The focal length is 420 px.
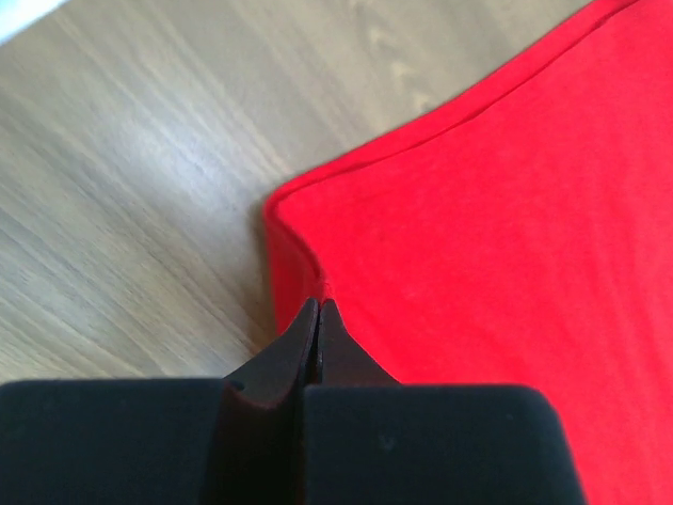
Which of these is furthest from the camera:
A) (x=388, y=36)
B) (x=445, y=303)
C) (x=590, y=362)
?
(x=590, y=362)

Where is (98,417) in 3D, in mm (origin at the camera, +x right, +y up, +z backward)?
(-18, -13, -31)

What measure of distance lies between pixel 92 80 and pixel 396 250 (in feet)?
0.581

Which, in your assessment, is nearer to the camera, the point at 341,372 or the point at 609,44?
the point at 341,372

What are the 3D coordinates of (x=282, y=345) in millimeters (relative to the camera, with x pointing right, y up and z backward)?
(-13, -22, -99)

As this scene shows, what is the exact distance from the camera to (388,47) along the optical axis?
0.239m

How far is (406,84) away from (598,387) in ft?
0.938

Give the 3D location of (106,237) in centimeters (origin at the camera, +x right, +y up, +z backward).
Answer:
(-10.9, 0.7, -19.6)

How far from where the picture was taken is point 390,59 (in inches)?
9.47

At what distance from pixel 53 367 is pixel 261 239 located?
0.115 m

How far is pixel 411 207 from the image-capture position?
0.254 meters

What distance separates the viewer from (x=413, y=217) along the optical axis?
0.836ft

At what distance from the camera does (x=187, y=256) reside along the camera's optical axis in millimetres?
209

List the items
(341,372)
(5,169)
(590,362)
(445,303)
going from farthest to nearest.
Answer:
1. (590,362)
2. (445,303)
3. (5,169)
4. (341,372)

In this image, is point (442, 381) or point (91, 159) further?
point (442, 381)

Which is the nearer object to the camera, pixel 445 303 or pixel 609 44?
pixel 445 303

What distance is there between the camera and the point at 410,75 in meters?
0.246

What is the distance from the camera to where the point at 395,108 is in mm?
245

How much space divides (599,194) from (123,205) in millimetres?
324

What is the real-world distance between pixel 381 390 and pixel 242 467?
2.2 cm

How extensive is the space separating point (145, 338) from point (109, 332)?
17 millimetres

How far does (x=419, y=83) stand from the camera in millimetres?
249

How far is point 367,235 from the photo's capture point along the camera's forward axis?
0.244m
